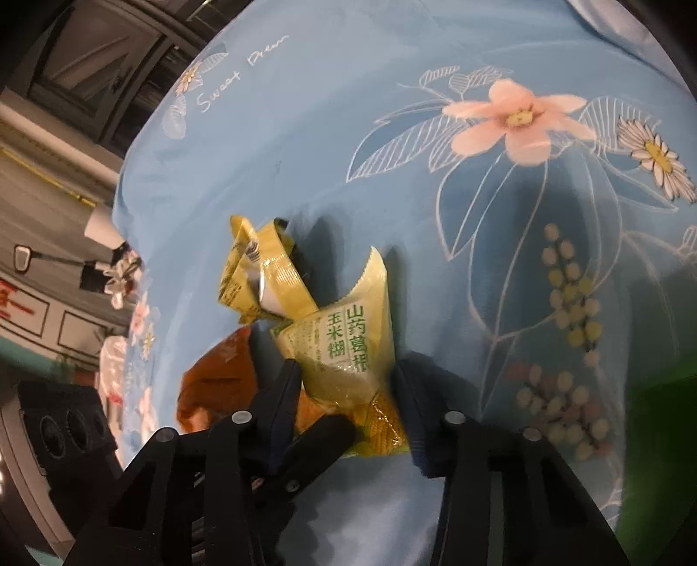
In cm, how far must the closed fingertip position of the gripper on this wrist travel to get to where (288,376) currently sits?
3.8

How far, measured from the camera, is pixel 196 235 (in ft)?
1.10

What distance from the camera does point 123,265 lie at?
0.53 m

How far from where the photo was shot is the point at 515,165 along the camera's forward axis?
10.6 cm

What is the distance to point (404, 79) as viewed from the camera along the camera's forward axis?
19.5 cm

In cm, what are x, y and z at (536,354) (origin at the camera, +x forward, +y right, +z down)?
(8.4, 7.4, 2.2)

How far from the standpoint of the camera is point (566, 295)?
0.270ft

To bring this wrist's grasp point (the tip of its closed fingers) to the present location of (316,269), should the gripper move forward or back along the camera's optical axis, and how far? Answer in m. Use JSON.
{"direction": "forward", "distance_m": 0.042}

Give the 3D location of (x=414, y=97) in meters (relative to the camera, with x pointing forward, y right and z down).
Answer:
(0.178, 0.058, -0.172)

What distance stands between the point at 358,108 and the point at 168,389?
36.8 centimetres

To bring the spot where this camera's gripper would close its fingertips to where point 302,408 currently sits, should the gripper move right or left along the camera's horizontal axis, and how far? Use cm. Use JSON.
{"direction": "left", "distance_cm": 2.2}

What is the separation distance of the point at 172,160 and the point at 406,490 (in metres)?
0.53

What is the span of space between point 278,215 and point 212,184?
0.24 meters

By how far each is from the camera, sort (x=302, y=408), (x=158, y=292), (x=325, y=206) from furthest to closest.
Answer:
(x=158, y=292) > (x=325, y=206) > (x=302, y=408)

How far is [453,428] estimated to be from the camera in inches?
2.78

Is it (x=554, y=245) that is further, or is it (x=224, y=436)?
(x=554, y=245)

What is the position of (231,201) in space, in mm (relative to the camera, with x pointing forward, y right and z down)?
(300, -144, -121)

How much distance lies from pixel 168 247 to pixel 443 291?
0.48m

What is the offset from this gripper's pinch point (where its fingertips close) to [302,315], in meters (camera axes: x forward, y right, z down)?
(0.010, -0.024, -0.027)

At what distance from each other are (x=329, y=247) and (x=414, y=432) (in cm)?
12.4

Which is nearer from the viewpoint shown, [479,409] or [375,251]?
[479,409]

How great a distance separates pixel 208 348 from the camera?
21.8 centimetres

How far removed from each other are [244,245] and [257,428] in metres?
0.12

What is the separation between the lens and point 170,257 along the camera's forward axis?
0.38 m

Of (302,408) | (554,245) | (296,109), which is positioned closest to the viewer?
(554,245)

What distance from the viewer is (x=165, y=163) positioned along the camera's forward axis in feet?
1.18

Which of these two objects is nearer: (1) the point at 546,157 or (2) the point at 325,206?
(1) the point at 546,157
